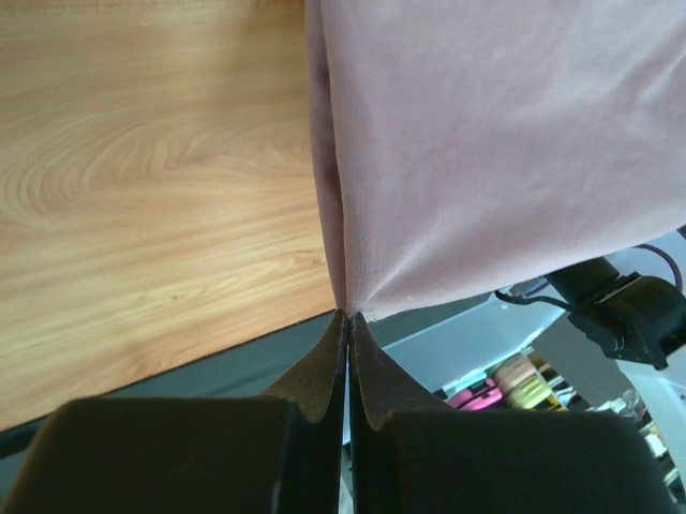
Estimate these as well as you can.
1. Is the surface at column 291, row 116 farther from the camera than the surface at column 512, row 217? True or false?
False.
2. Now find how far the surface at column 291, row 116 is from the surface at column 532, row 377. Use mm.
4482 mm.
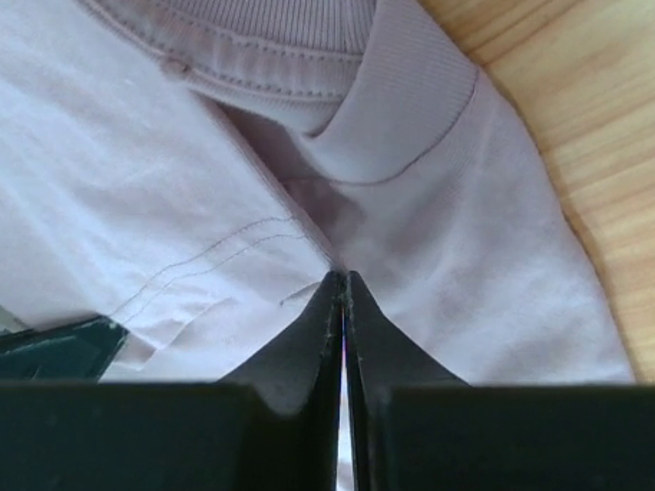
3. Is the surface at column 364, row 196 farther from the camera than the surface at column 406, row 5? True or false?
True.
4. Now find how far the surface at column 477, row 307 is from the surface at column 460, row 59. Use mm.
78 mm.
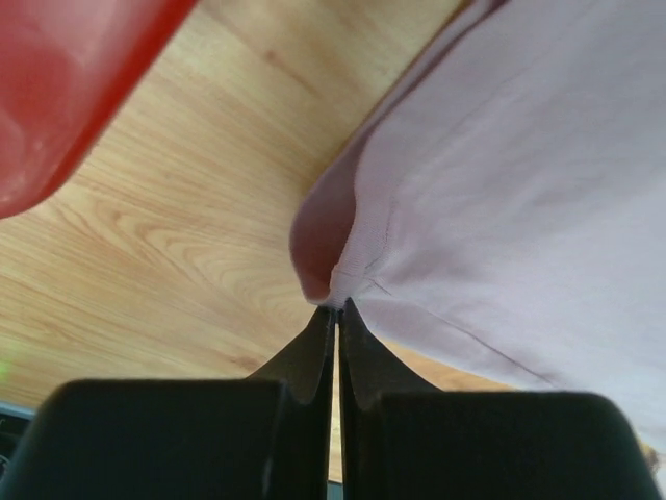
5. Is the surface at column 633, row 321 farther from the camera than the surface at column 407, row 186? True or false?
True.
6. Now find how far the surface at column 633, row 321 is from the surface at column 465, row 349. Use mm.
88 mm.
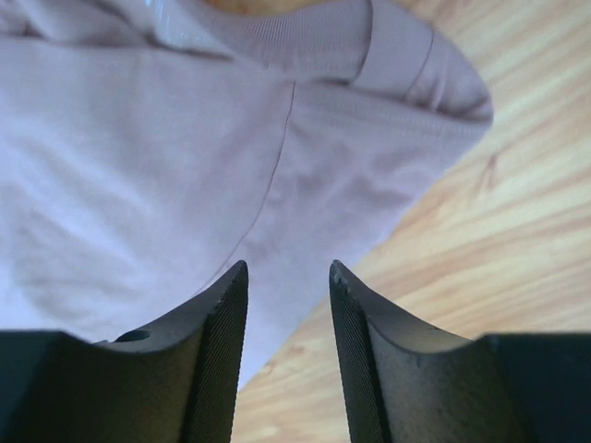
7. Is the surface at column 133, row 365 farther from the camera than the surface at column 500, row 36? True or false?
False.
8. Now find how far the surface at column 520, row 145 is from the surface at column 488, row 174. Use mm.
17 mm.
